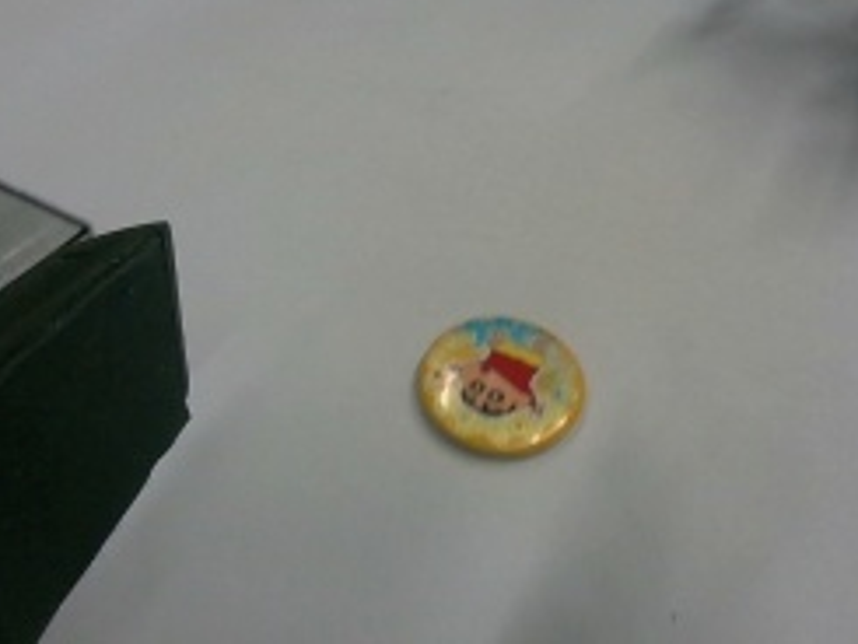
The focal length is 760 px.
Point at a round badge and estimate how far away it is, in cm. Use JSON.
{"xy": [502, 386], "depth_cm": 20.1}
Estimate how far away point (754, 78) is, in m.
0.325
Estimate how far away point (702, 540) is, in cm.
18.0
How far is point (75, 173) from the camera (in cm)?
26.1
